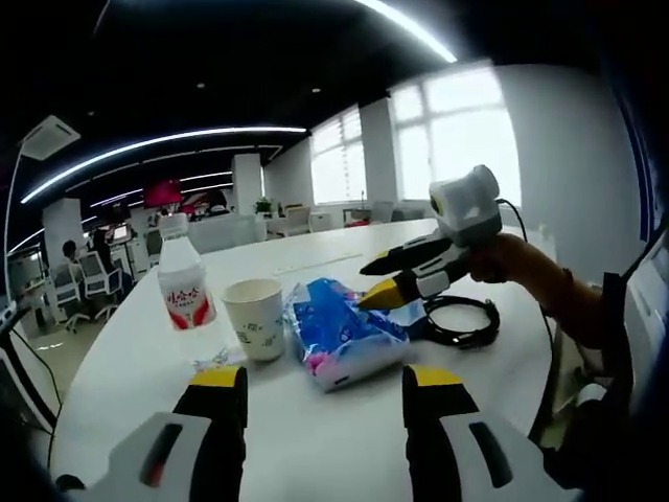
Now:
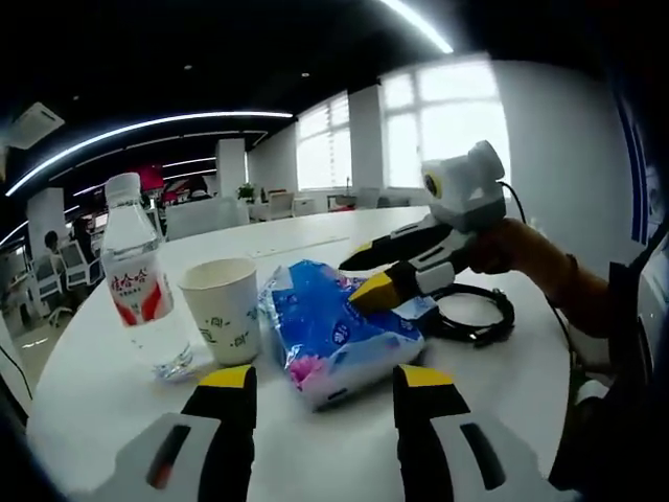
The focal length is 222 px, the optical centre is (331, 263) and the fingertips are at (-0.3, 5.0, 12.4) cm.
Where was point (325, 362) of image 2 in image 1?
[333, 355]
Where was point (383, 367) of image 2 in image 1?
[377, 361]
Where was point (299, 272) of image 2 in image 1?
[315, 288]
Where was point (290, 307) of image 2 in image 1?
[307, 316]
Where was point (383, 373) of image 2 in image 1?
[377, 367]
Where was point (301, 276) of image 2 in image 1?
[317, 292]
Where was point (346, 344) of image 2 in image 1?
[349, 341]
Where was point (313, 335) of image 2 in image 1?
[325, 336]
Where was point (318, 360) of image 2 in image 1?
[328, 354]
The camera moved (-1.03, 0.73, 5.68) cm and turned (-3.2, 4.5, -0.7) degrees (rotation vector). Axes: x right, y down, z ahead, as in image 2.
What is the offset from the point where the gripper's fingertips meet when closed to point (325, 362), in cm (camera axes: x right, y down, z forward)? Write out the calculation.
Match in image 1: (333, 355)
Lens distortion: small
Without the rotation = (333, 355) rotated by (3.2, -4.5, 0.7) degrees = (315, 341)
Parallax in y = 341 − 362 = -21 px
Pixels from centre = 341 − 263 = 78 px
Depth = (focal length × move down − pixels from centre × move ahead) ÷ parallax = (222 × 0.73 − 78 × 5.68) ÷ (-21) = (162.06 − 443.04) ÷ (-21) = -280.98 ÷ (-21) = 13.4 cm
Right of the camera ≈ -0.4 cm
Down from the camera ≈ 6.4 cm
Offset = (right, down, depth) − fingertips = (-0.4, 6.4, 13.4) − (-0.3, 5.0, 12.4) = (-0.1, 1.4, 1.0) cm
Is that point where the fingertips would close? maybe
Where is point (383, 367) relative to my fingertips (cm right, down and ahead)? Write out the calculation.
Match in image 1: (377, 361)
Lens distortion: small
Without the rotation = (377, 361) rotated by (3.2, -4.5, 0.7) degrees = (357, 346)
Parallax in x = 357 − 383 = -26 px
Pixels from centre = 357 − 331 = 26 px
Depth = (focal length × move right − pixels from centre × move ahead) ÷ parallax = (222 × (-1.03) − 26 × 5.68) ÷ (-26) = (-228.66 − 147.68) ÷ (-26) = -376.34 ÷ (-26) = 14.5 cm
Right of the camera ≈ 3.7 cm
Down from the camera ≈ 7.5 cm
Offset = (right, down, depth) − fingertips = (3.7, 7.5, 14.5) − (-0.3, 5.0, 12.4) = (4.0, 2.5, 2.1) cm
Is that point where the fingertips would close? no
